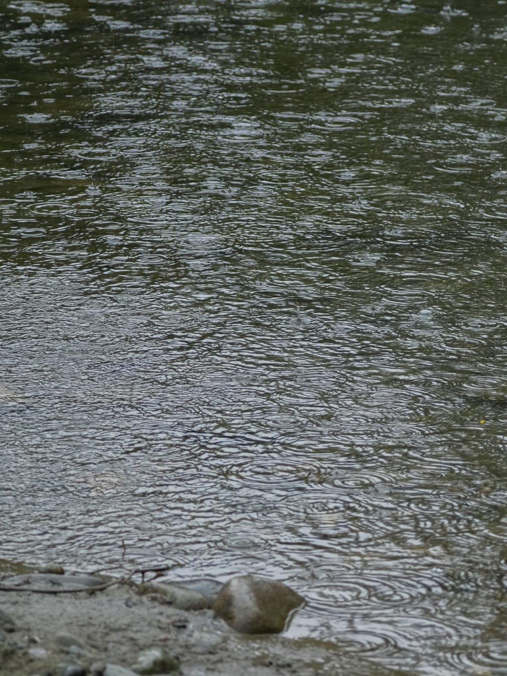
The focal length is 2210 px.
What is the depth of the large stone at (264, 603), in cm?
545.3
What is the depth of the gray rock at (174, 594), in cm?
557.4
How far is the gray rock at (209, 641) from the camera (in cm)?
527.7
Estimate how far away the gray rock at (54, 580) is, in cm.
558.6
